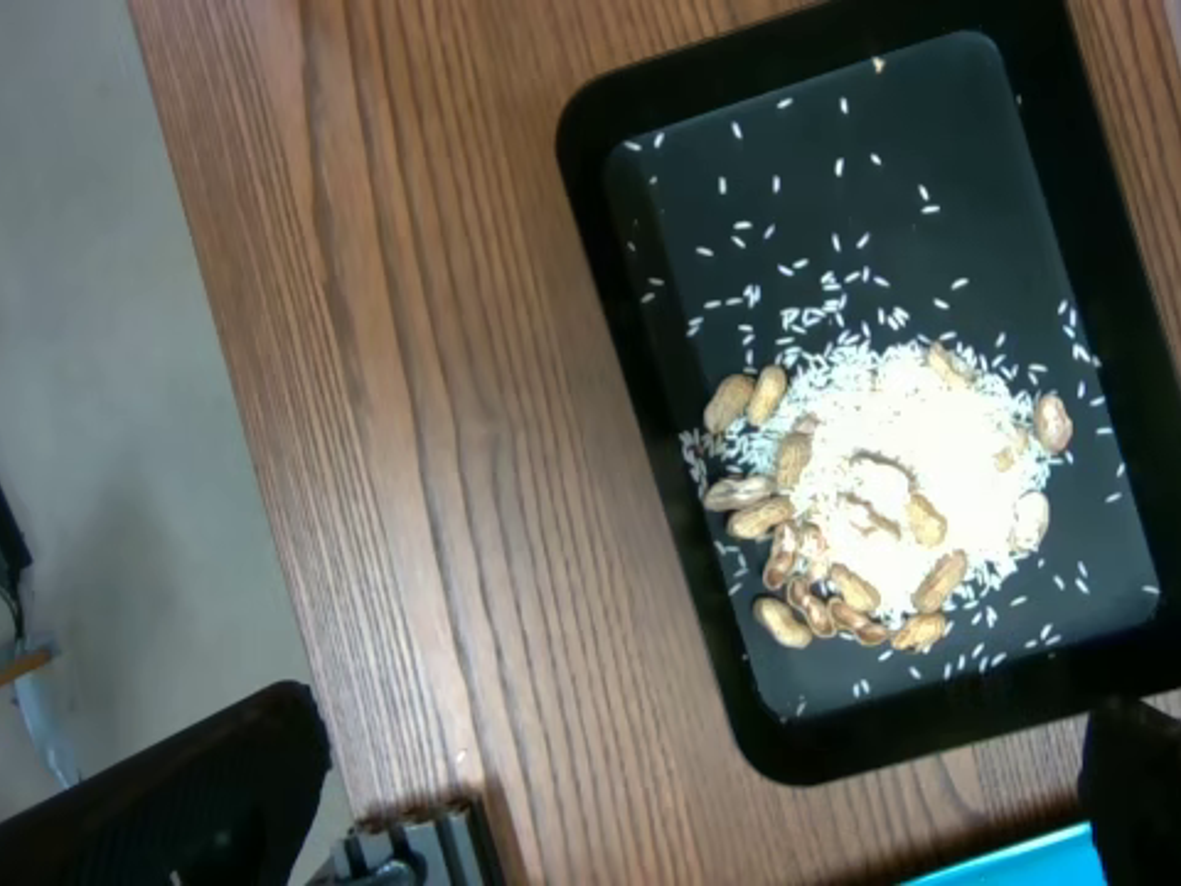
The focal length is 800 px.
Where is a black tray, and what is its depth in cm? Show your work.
Position in the image: (980, 99)
Opposite edges: (651, 451), (1151, 300)
Size in the image = √((1151 − 651)² + (451 − 300)²) = 522 px
True size ≈ 19.2 cm
Depth = focal length × true size / size in the image = 800 × 19.2 / 522 = 29.4 cm
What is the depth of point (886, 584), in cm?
31.6
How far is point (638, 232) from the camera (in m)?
0.327
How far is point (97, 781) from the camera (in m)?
0.067
